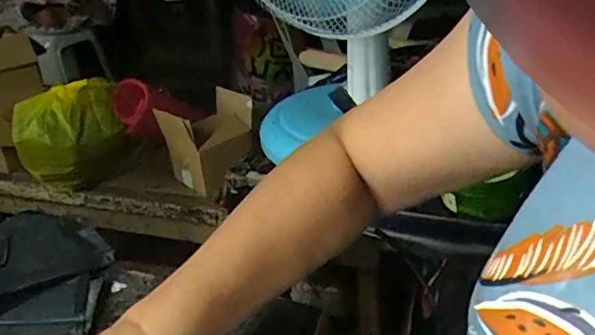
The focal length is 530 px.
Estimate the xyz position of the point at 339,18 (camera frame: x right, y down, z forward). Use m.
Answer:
(0.049, -0.173, 0.611)

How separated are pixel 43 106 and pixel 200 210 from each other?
14.25 inches

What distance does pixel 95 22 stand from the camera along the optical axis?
2008 millimetres

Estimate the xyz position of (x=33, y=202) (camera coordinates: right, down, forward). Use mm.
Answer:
(-621, 81, 1238)

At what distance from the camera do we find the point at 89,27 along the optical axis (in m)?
2.006

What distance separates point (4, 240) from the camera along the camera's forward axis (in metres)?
0.495

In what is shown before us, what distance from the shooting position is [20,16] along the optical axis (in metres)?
1.746

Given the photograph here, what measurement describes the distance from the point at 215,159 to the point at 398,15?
531 mm

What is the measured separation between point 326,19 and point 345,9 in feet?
0.113

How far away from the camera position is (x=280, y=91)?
2104 millimetres

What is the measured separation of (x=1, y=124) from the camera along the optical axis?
3.619ft

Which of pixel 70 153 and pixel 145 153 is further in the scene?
pixel 145 153

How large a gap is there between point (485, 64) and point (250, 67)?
1.779 metres

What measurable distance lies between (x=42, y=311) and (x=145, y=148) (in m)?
0.805

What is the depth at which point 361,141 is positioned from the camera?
356 millimetres

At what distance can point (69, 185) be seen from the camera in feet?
3.627

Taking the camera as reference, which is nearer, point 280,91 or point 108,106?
point 108,106

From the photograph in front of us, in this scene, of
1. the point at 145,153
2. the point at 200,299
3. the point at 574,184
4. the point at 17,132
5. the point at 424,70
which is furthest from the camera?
the point at 145,153

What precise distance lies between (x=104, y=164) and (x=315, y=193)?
35.04 inches

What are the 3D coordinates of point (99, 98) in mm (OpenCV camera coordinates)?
(-400, -139, 1064)

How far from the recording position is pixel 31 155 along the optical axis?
1.041m

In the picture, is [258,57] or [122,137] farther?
[258,57]

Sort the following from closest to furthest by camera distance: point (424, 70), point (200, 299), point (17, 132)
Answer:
point (200, 299), point (424, 70), point (17, 132)
